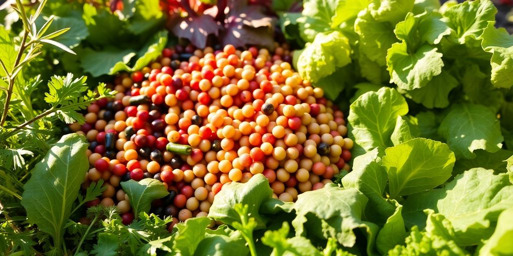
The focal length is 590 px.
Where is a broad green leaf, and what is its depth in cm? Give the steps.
Pixel: (56, 186)
Edge pixels: (41, 230), (73, 133)
Apparent size = √((73 - 41)² + (230 - 133)²) = 102 px
Real size ≈ 8.9 cm
Distance from the camera = focal length × real size / apparent size = 590 × 8.9 / 102 = 51.5 cm
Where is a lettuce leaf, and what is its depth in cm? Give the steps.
Pixel: (416, 51)
Edge pixels: (404, 89), (431, 12)
Apparent size = √((431 - 404)² + (89 - 12)²) = 82 px
Real size ≈ 8.1 cm
Distance from the camera = focal length × real size / apparent size = 590 × 8.1 / 82 = 58.3 cm
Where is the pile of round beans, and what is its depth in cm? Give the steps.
Pixel: (216, 129)
Edge pixels: (74, 131), (343, 121)
Apparent size = √((343 - 74)² + (131 - 121)²) = 269 px
Real size ≈ 27.5 cm
Distance from the camera = focal length × real size / apparent size = 590 × 27.5 / 269 = 60.3 cm
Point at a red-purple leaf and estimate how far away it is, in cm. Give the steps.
Pixel: (248, 28)
Edge pixels: (225, 25), (273, 30)
Apparent size = √((273 - 225)² + (30 - 25)²) = 48 px
Real size ≈ 5.8 cm
Distance from the camera = focal length × real size / apparent size = 590 × 5.8 / 48 = 71.3 cm
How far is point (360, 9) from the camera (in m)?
0.630
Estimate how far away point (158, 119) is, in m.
0.627
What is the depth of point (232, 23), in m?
0.707
